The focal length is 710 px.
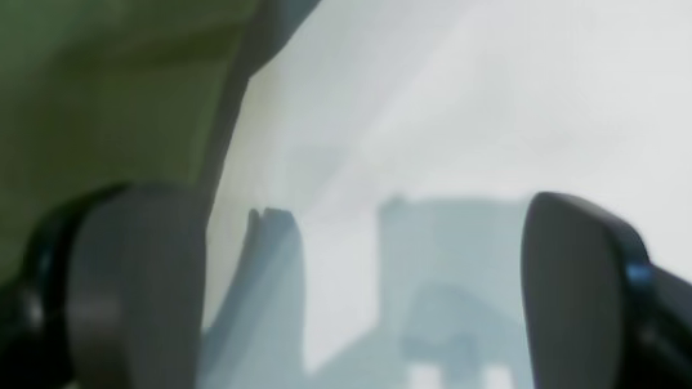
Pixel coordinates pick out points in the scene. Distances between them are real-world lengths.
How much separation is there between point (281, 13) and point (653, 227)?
0.10 meters

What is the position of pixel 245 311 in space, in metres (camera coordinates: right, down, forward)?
(-0.027, 0.031, 0.186)

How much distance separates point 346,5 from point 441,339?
0.270 feet

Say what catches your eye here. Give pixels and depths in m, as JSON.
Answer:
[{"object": "bare table", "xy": [690, 25], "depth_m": 0.151}]

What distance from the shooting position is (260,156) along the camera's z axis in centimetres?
17.9

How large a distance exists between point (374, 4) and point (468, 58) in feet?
0.08

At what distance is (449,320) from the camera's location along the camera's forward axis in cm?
17.2

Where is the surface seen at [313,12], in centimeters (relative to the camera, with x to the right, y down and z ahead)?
(-0.7, -4.1, 17.1)

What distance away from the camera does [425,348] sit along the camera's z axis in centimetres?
17.5

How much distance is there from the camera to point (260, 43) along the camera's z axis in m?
0.18

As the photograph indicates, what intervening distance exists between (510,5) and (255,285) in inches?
3.57

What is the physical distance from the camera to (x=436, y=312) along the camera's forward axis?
17.3cm

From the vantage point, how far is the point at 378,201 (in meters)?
0.17

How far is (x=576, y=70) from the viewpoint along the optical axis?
15.8cm

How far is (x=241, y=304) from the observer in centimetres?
18.6
